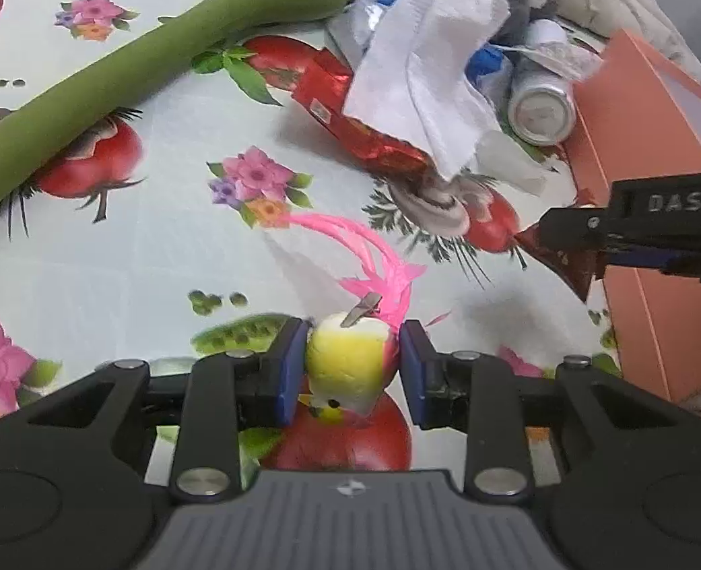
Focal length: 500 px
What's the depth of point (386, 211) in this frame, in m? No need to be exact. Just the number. 0.30
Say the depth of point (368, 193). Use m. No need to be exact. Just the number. 0.30
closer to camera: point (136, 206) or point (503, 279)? point (136, 206)
